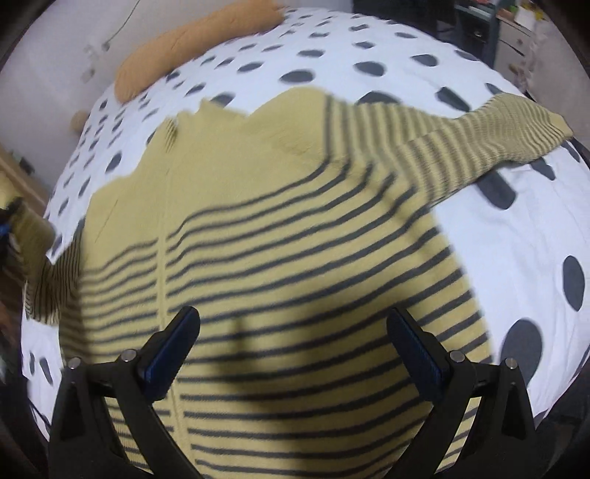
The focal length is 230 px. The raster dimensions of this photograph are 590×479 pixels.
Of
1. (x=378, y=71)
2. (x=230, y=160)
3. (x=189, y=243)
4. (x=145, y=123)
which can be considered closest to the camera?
(x=189, y=243)

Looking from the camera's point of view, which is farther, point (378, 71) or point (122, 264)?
point (378, 71)

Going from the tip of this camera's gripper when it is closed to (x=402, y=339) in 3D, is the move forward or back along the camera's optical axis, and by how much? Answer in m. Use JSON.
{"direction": "back", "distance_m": 0.036}

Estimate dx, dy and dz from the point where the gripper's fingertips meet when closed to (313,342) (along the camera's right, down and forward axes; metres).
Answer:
(0.012, 0.031, 0.015)

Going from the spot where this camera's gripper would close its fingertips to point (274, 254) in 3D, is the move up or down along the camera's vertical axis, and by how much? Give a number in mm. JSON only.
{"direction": "up", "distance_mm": 27}

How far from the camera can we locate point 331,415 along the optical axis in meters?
0.118

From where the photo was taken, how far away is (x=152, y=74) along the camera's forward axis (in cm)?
62.6

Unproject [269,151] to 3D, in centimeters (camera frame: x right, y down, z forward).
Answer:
(-2.5, -9.3, 21.8)

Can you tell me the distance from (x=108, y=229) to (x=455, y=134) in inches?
17.46

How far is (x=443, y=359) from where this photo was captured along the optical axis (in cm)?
6.3

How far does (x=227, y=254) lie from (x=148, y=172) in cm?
22.6

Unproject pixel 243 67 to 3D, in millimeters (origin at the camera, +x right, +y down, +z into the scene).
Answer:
(-119, -414, 409)

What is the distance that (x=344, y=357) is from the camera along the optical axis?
0.135 meters

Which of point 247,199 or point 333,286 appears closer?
point 333,286

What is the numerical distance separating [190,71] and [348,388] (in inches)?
34.88

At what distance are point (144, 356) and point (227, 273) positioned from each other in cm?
11.8

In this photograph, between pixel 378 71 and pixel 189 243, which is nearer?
pixel 189 243

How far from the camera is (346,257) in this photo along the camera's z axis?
164mm

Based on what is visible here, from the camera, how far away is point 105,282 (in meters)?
0.212

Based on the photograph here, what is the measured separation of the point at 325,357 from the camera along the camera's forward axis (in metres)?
0.137

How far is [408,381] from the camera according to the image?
0.381ft

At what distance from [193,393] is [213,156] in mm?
245

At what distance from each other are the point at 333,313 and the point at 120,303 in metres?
0.229

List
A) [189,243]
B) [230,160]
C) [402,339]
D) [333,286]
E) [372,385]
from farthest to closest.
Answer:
[230,160]
[189,243]
[333,286]
[372,385]
[402,339]

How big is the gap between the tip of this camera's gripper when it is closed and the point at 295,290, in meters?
0.034

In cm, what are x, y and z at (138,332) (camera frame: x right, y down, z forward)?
(-15.4, 8.9, 17.4)

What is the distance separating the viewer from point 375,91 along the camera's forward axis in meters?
0.256
